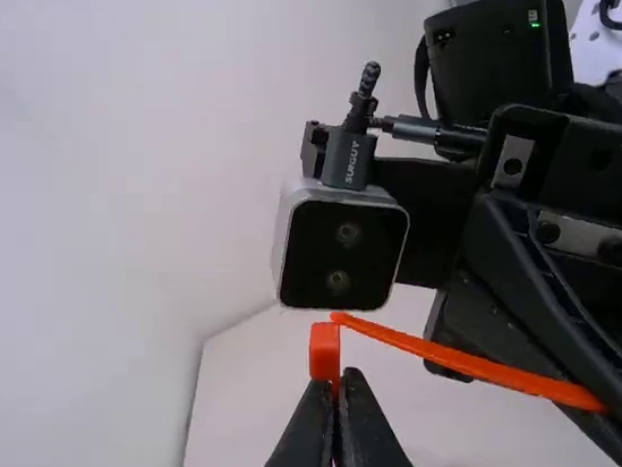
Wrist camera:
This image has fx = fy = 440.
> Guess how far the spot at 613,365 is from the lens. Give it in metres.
Along the camera's viewing axis, the spot at 613,365 is 0.089 metres out.
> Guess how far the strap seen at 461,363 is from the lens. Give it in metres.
Along the camera's viewing axis, the strap seen at 461,363 is 0.104 metres out.
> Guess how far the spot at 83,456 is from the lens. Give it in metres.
Along the camera's viewing axis, the spot at 83,456 is 0.562 metres out.
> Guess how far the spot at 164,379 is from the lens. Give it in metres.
Along the camera's viewing axis, the spot at 164,379 is 0.819 metres out.
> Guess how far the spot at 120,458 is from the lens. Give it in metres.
Along the camera's viewing axis, the spot at 120,458 is 0.616 metres out.
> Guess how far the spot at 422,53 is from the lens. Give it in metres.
Along the camera's viewing axis, the spot at 422,53 is 0.233 metres out.
